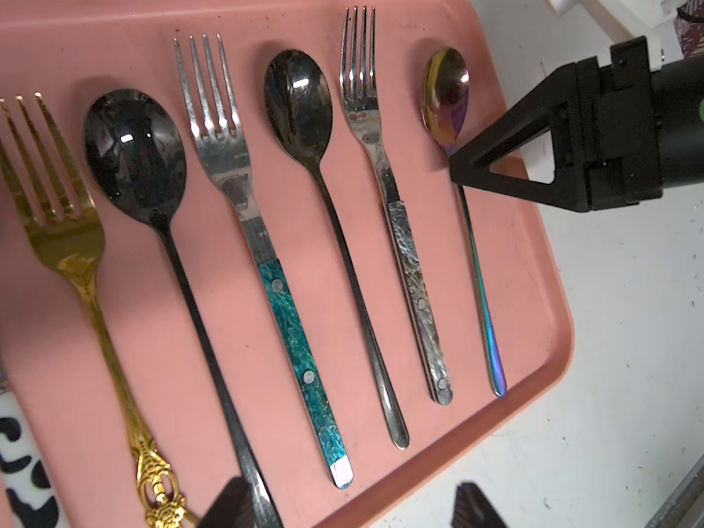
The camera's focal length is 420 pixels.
Give the 3D distance separating the silver fork located at <366, 85> and the rainbow-tinted spoon located at <444, 85>. Give it in inches.

I get 2.0 inches.

Length of the straight line joining point <90, 73> and point <385, 32>? Give it in inches.

Straight line: 6.7 inches.

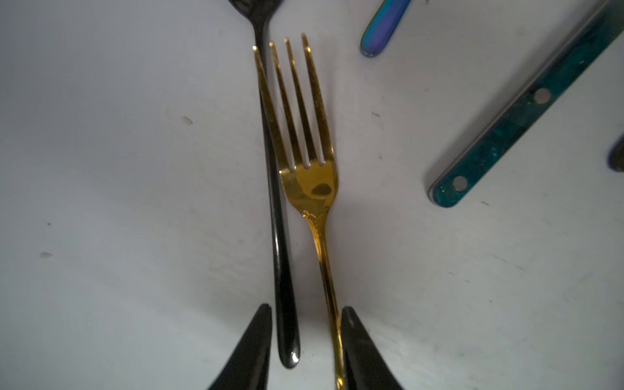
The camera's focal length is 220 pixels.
Give the 3D distance separating the black spoon located at <278, 236> and the desk located at <100, 202>. Give it in inches.

I get 3.7 inches.

Length of the straight line joining point <52, 242> and point <250, 200>? Give it in inches.

Straight line: 4.3 inches.

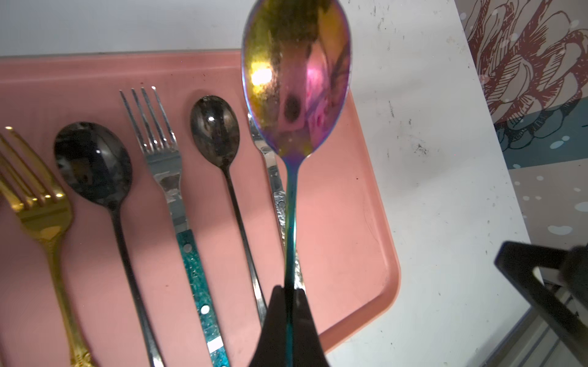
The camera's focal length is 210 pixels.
Give the 3D distance separating point <276, 348> and the pink tray located at <356, 206>. Give it in inches.

I get 7.3 inches.

Length of the straight line joining point <349, 264> and point <393, 192>? Give it in inches.

Straight line: 4.0 inches.

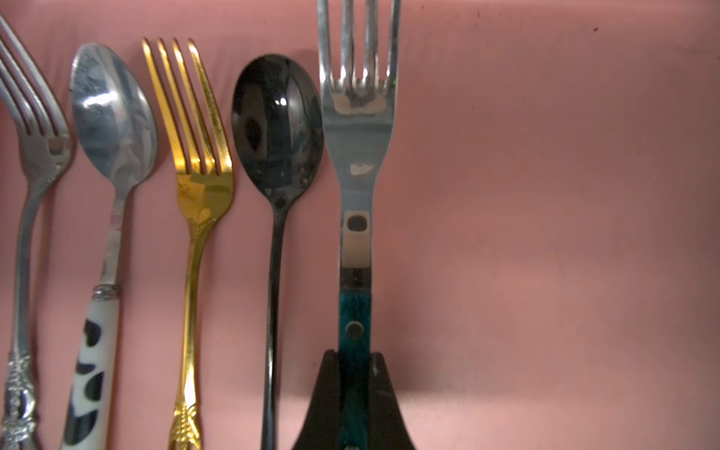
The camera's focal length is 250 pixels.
Give the 3D distance separating the pink tray located at <546, 195> and the black spoon located at <278, 124>. Give it in inches.

I get 4.7 inches.

Length of the straight line joining point <184, 195> and point <642, 70>? Give it in inches.

Straight line: 8.5 inches.

